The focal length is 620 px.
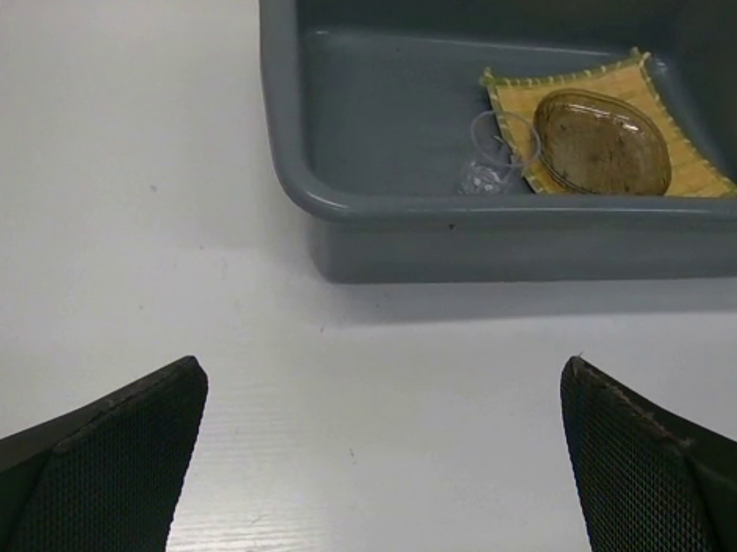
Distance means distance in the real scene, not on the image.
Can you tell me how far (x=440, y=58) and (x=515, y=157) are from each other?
150mm

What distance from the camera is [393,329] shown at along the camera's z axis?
50.0 cm

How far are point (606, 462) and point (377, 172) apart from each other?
487mm

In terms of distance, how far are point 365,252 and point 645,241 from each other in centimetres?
22.5

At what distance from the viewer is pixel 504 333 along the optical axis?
512 mm

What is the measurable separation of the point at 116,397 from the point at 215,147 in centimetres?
48.5

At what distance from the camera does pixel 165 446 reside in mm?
125

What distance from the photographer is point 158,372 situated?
0.437ft

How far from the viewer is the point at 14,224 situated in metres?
0.503

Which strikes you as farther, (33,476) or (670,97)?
(670,97)

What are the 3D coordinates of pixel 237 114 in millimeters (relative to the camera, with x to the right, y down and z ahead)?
(-124, -152, 595)

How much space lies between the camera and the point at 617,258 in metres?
0.507

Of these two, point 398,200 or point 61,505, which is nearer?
point 61,505

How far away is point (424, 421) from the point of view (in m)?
0.464

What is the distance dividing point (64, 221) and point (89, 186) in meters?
0.039

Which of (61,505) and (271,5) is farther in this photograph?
(271,5)

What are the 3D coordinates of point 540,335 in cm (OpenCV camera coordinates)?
(14.7, 5.1, 51.6)

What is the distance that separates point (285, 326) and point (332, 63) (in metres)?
0.301

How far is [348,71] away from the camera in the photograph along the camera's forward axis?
64.0cm

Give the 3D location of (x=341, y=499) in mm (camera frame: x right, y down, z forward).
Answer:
(-18, 157, 426)

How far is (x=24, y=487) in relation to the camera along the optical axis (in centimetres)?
8.0

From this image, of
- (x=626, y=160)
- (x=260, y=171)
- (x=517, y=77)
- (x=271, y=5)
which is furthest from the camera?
(x=517, y=77)

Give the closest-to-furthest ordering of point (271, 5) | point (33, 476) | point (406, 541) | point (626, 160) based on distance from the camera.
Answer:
point (33, 476) → point (406, 541) → point (271, 5) → point (626, 160)
